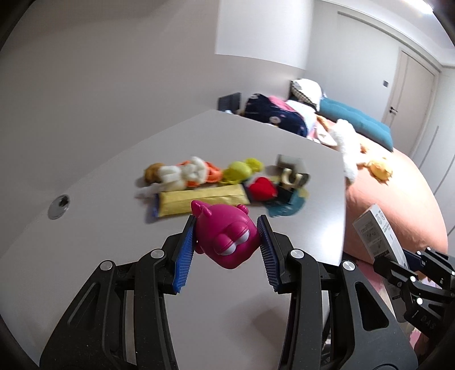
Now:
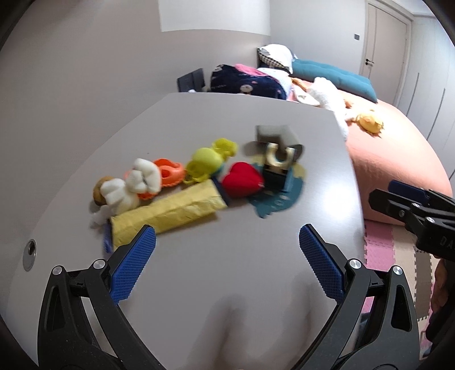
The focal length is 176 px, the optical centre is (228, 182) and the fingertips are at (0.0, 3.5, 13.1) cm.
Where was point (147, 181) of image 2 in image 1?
[198, 173]
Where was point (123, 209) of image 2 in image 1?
[174, 188]
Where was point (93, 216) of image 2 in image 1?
[141, 189]
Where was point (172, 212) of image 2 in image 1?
[212, 198]
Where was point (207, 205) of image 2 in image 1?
[236, 199]
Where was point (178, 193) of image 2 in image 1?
[217, 187]
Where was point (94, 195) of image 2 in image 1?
[146, 174]
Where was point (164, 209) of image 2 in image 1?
[207, 194]
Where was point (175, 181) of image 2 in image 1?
[214, 179]
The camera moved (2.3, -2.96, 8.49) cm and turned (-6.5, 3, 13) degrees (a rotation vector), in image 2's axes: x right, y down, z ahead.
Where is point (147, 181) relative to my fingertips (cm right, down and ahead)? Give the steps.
Match in image 1: (198, 173)
Lens distortion: too large to triangulate
Depth ≈ 17.8 cm
Right of the camera ≈ -8.9 cm
Down from the camera ≈ 0.0 cm
From the fingertips = (right, down, depth) − fingertips = (-8.9, 0.0, 17.8) − (0.0, 3.5, 13.1) = (-8.9, -3.5, 4.7) cm
Would closing now pinch that exact spot? no
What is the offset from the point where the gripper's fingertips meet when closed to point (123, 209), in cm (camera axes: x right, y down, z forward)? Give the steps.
Match in image 1: (174, 188)
Lens distortion: too large to triangulate
Depth ≈ 17.0 cm
Right of the camera ≈ -11.8 cm
Down from the camera ≈ 3.1 cm
From the fingertips = (right, down, depth) − fingertips = (-11.8, 3.1, 17.0) − (0.0, 3.5, 13.1) = (-11.8, -0.4, 3.9) cm
Would closing now pinch that exact spot? no
